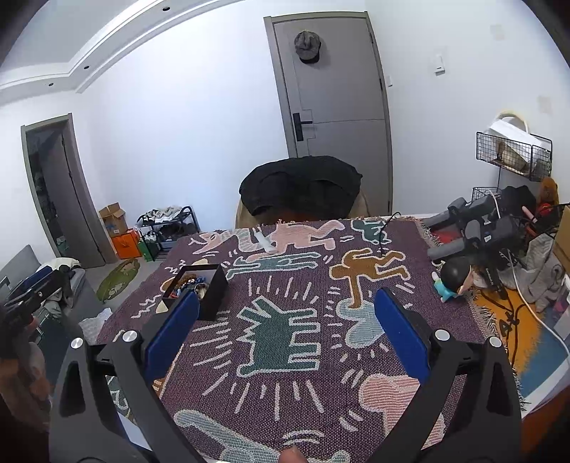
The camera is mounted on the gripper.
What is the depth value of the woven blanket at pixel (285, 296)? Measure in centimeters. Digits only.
43.1
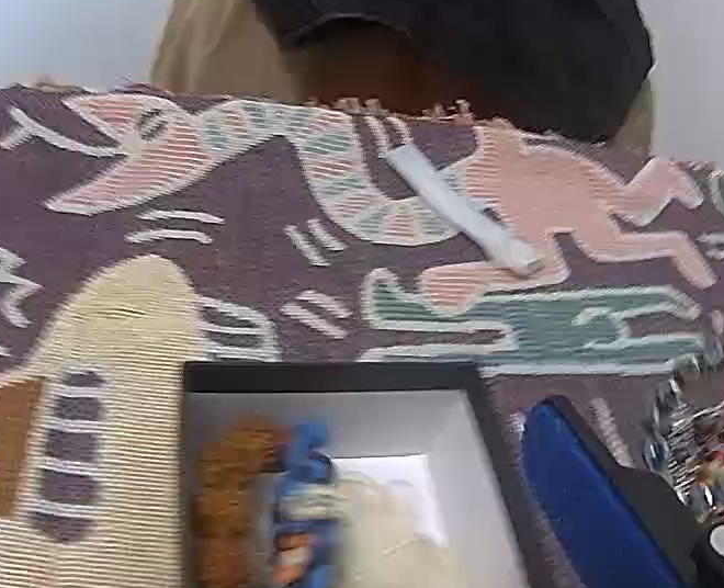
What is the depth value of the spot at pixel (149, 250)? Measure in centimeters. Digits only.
32.6
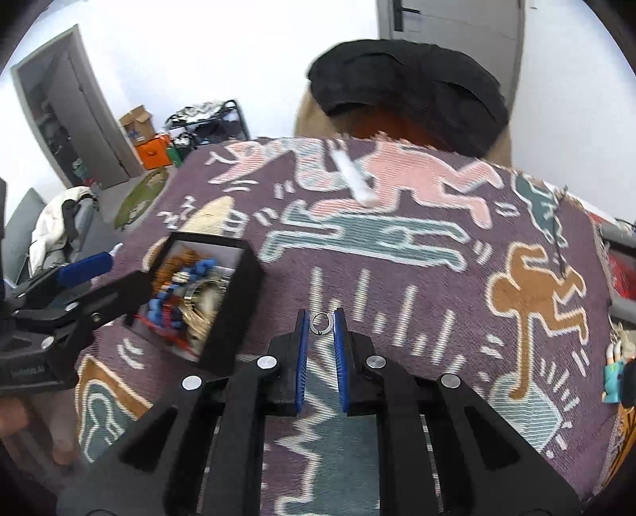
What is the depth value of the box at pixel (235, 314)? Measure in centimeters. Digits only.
19.6
